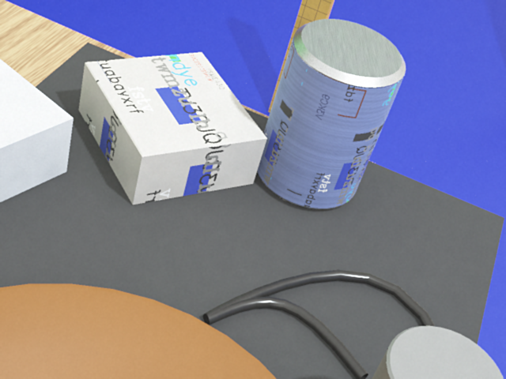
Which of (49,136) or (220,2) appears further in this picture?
(220,2)

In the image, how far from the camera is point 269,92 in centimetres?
208.8

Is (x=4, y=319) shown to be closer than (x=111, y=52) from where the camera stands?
Yes

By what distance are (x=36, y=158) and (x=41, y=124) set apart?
0.073 ft

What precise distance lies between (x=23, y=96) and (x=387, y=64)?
8.93 inches

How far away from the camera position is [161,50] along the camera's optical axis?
6.936 ft

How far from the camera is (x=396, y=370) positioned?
389 mm

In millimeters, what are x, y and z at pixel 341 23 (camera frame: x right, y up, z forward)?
(58, 109, 567)

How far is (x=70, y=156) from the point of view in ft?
1.88

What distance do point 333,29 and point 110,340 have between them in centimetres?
24.5

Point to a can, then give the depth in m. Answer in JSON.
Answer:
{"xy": [329, 112], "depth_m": 0.535}

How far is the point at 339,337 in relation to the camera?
1.671 ft

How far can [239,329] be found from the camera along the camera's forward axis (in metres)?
0.50

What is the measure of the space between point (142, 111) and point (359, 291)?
180 mm

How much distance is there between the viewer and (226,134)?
0.56 meters

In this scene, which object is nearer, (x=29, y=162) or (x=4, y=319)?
(x=4, y=319)

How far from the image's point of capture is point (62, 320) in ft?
1.49

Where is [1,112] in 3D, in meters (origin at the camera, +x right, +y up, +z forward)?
(-0.150, 0.046, 0.520)
